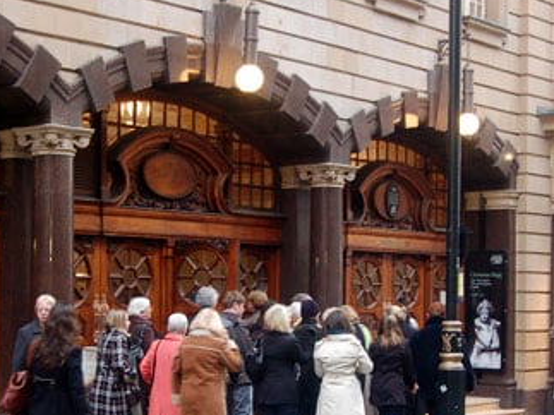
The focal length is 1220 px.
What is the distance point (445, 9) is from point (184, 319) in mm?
9056

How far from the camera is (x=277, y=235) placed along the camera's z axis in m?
17.2

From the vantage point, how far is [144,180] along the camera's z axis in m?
15.2

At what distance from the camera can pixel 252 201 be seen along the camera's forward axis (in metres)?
17.0

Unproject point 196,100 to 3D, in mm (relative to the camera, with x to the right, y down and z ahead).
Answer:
(-1050, -1394, 15983)

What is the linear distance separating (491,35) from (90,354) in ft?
32.7

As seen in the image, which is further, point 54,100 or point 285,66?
point 285,66

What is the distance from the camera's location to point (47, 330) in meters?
9.23

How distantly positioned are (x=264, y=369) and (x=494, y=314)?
28.2ft

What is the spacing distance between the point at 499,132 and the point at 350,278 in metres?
3.69

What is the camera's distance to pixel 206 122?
16410 mm

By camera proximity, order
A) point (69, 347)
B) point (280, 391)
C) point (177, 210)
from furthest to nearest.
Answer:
point (177, 210) > point (280, 391) > point (69, 347)

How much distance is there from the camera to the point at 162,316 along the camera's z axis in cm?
1545

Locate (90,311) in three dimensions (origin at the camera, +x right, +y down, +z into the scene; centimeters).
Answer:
(-222, 123, 1446)

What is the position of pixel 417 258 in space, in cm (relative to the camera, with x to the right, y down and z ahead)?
(229, 83, 1990)

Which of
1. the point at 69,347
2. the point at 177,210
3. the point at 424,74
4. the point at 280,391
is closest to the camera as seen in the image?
the point at 69,347

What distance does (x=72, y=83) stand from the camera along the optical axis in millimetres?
13036

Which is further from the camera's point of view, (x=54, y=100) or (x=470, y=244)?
(x=470, y=244)

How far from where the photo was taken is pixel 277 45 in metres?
15.7

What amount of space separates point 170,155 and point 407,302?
5.69 m

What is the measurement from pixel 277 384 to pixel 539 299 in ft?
30.8

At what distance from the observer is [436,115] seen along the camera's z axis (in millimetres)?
18504

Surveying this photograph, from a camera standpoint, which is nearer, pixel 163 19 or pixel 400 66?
pixel 163 19
